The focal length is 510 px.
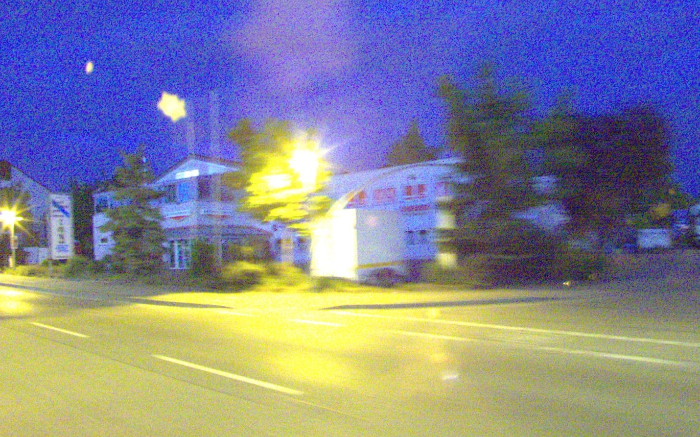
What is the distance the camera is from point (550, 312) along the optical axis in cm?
1081

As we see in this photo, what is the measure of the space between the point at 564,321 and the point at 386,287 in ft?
21.6

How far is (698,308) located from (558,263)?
16.9ft

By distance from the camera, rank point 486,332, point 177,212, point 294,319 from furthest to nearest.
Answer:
point 177,212 → point 294,319 → point 486,332

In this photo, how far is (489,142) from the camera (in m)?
14.7

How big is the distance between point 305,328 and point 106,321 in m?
5.07

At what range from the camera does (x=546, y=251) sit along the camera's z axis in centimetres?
1554

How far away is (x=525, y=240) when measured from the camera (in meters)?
15.4

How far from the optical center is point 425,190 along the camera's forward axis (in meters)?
35.3

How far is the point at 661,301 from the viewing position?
1178cm

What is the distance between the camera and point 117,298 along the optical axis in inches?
690

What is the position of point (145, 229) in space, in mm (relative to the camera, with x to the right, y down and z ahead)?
(-9275, 511, 23559)

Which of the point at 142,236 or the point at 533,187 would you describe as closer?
the point at 533,187

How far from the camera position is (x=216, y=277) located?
1806cm

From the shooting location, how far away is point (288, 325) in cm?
1038

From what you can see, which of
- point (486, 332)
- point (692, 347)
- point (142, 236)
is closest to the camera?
point (692, 347)

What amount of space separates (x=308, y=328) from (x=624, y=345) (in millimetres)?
5500

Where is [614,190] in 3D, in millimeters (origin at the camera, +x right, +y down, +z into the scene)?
(9802, -1001, 18663)

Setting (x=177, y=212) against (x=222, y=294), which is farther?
(x=177, y=212)

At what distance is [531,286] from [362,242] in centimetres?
535

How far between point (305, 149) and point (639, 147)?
12.3 metres

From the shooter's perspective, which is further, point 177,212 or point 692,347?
point 177,212

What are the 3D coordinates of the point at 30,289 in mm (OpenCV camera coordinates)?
(-14740, 3201, 23921)
